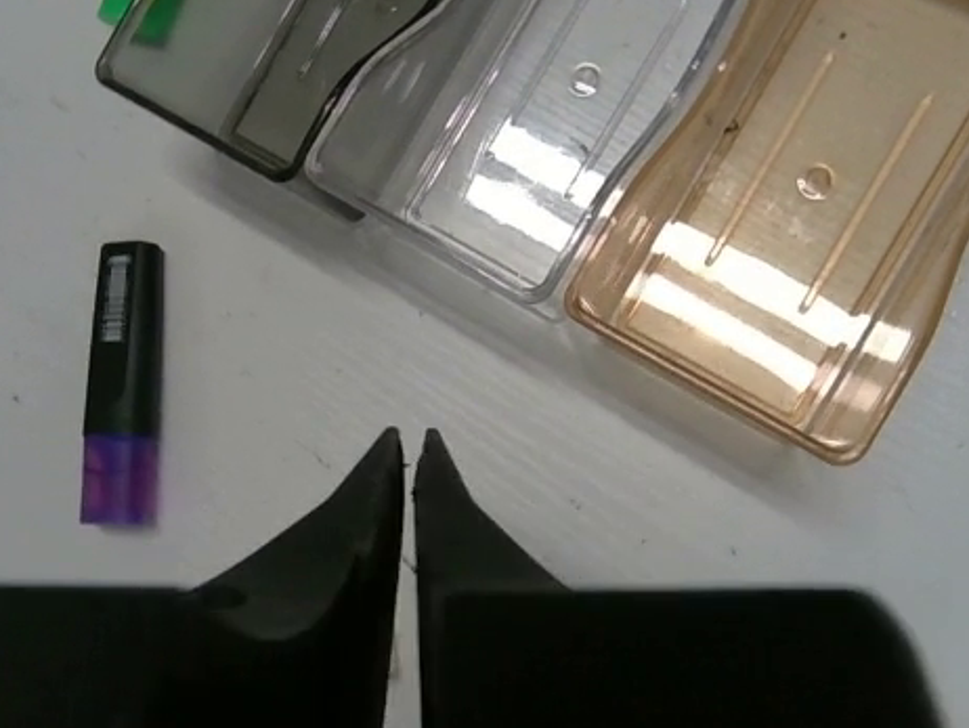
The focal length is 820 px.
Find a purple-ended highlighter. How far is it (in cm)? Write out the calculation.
Pixel: (120, 429)
Opposite edges: (118, 526), (130, 243)
Span in the image = √((130 - 118)² + (526 - 243)²) = 283 px
Actual span ≈ 10.4 cm
Depth = focal length × actual span / span in the image = 820 × 10.4 / 283 = 30.1 cm
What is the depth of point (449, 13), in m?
0.251
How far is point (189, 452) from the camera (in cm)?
30.4
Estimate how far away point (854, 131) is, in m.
0.256
